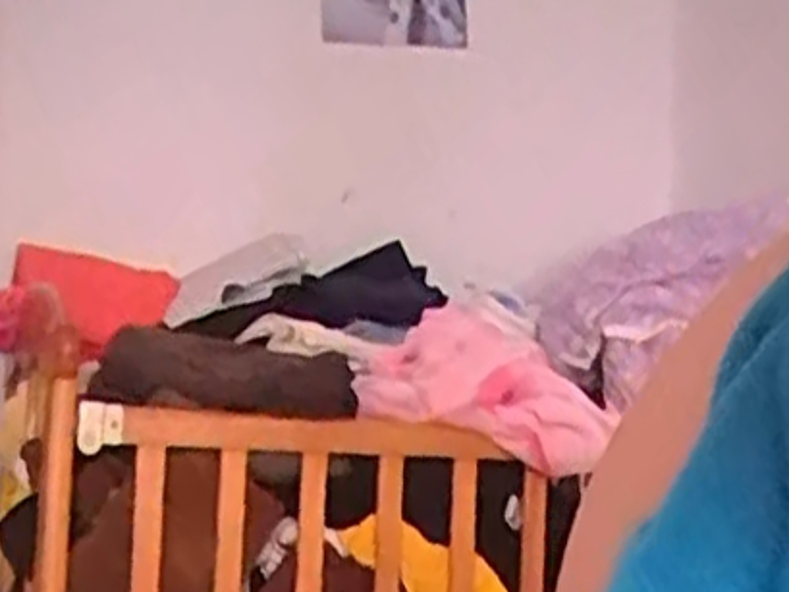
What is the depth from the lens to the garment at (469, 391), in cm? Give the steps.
Edges: (370, 352), (612, 433)
True size across the line of sight ~ 30.1 cm
Size in the image = sqrt((612 - 370)**2 + (433 - 352)**2) = 255 px
Focal length ~ 1220 px
Depth = focal length * true size / size in the image = 1220 * 30.1 / 255 = 144.0 cm
